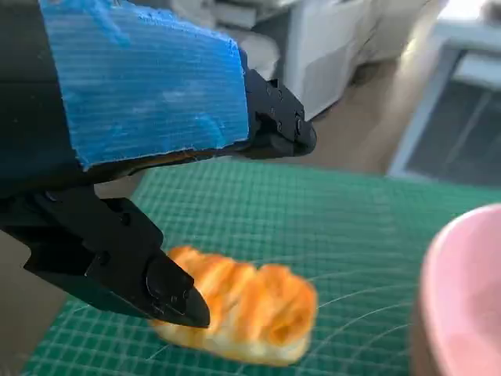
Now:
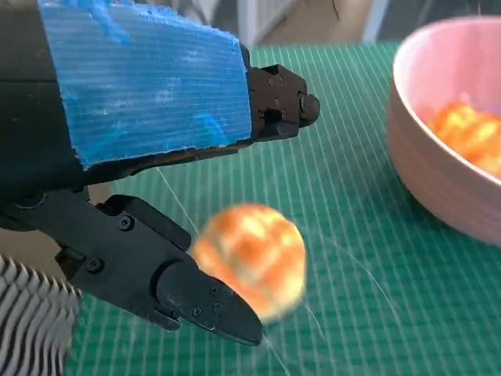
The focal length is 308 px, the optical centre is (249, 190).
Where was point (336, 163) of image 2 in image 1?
[355, 333]
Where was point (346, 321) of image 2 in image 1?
out of view
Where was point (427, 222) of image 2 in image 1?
out of view
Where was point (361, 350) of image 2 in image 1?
out of view
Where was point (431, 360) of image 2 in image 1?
out of view
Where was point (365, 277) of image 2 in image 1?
out of view
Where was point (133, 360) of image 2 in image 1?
out of view
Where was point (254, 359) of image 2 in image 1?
out of view
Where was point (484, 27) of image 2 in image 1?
out of view
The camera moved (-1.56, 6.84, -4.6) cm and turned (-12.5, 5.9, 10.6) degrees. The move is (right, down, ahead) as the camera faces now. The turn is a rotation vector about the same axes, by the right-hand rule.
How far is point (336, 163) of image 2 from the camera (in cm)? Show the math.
Same point in image 1: (355, 333)
Lens distortion: small
With the camera's turn undone = (355, 333) rotated by (12.5, -5.9, -10.6) degrees = (331, 238)
Parallax in y = 238 - 163 = 75 px
Pixels from centre = 238 - 190 = 48 px
Depth = (focal length * move down - pixels from centre * move ahead) / parallax = (308 * 6.84 - 48 * (-4.6)) / 75 = (2106.72 - (-220.8)) / 75 = 2327.52 / 75 = 31.0 cm
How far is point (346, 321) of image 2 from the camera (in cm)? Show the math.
Same point in image 1: out of view, so can't triangulate
Estimated depth ≈ 21.4 cm
